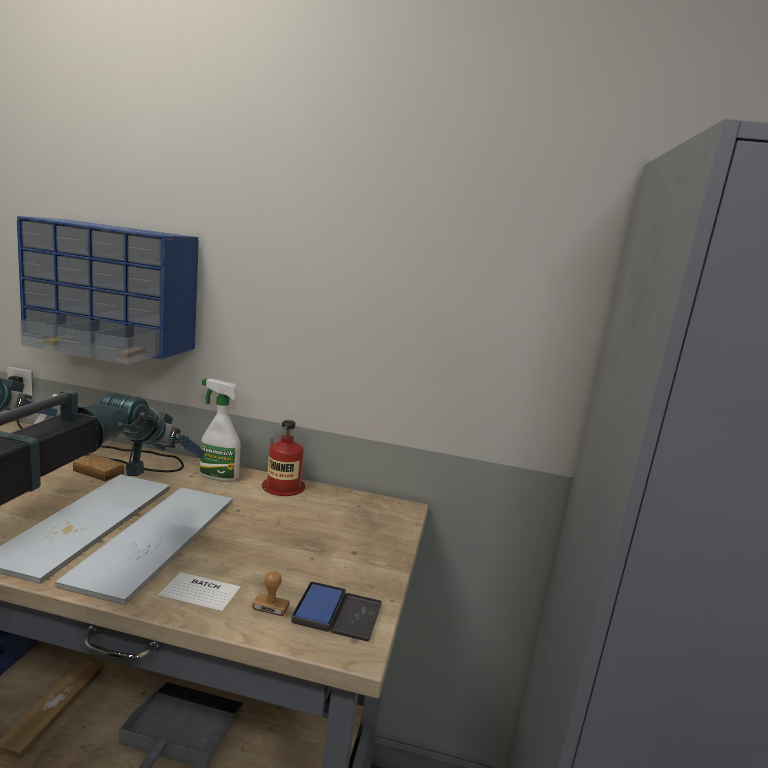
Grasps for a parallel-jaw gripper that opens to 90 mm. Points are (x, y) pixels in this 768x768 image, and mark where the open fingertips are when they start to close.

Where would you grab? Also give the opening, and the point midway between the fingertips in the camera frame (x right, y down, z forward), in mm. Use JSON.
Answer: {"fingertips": [[253, 591], [289, 584]], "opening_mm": 67, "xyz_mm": [-202, 368, 1008]}

